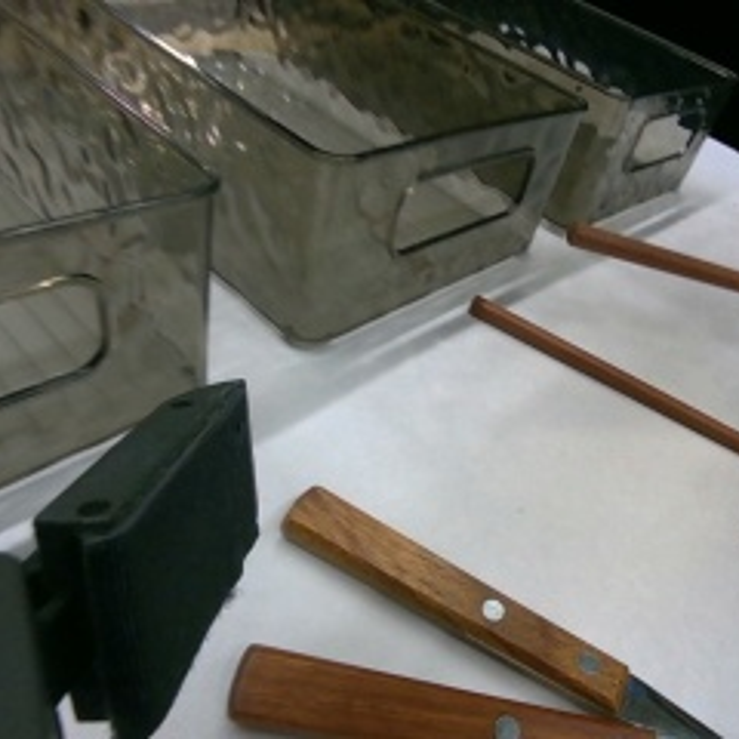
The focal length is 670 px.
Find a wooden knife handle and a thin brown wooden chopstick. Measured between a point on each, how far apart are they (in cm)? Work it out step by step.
Wooden knife handle: at (327, 528), depth ≈ 18.0 cm
Thin brown wooden chopstick: at (728, 278), depth ≈ 26.8 cm
Offset in the image plane ≈ 16.5 cm
Depth offset = 26.8 − 18.0 = 8.8 cm
Total distance = √(offset in the image plane² + depth offset²) = √(16.5² + 8.8²) = 18.7 cm
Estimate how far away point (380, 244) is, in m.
0.23
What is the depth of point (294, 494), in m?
0.20
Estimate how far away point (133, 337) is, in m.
0.18
